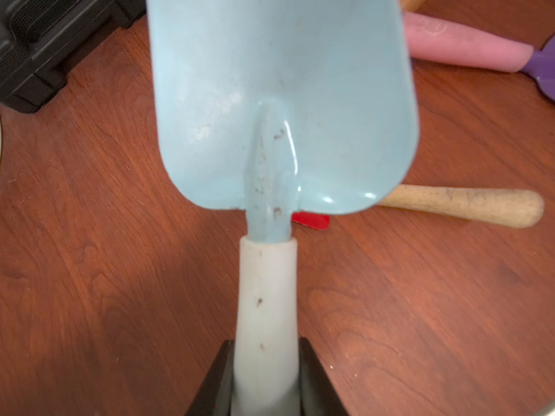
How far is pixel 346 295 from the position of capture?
0.594 feet

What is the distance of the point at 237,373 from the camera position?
0.069 meters

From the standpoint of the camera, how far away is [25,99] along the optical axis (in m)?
0.269

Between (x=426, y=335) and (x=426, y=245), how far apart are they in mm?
60

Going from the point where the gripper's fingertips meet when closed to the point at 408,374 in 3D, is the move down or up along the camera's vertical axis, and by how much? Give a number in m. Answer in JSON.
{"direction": "down", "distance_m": 0.057}

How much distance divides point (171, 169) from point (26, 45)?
0.323 meters

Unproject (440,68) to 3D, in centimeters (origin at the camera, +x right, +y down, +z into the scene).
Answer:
(13.7, -11.0, 20.5)

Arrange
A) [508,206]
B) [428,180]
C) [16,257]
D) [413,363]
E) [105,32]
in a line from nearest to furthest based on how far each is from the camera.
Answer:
[508,206] → [413,363] → [428,180] → [16,257] → [105,32]

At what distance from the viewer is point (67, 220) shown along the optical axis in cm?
24.3

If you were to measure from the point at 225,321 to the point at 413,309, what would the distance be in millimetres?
145

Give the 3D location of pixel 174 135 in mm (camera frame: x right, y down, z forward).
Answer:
(-33, -22, 74)

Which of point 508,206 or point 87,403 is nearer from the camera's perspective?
point 508,206

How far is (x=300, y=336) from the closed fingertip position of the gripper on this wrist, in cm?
9.7

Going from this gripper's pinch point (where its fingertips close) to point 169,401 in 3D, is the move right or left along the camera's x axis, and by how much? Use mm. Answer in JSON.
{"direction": "left", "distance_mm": 87}

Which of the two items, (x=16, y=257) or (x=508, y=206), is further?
(x=16, y=257)

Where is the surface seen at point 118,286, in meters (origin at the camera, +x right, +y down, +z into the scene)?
(-0.153, 0.071, 0.216)

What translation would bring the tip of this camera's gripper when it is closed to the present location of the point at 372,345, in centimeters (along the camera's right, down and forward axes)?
(7.3, 4.2, 7.7)

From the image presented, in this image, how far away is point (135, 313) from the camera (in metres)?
0.208

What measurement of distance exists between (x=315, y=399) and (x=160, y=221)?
0.675 ft

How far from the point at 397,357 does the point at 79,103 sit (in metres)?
0.405

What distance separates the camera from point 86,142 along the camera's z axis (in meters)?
0.259

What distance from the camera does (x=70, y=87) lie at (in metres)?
0.281

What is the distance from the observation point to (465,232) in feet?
0.582

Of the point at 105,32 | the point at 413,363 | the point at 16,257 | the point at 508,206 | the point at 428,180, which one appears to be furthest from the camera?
the point at 105,32

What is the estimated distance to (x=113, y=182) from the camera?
0.794 ft

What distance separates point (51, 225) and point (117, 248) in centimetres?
9.4

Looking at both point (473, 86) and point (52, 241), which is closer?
point (473, 86)
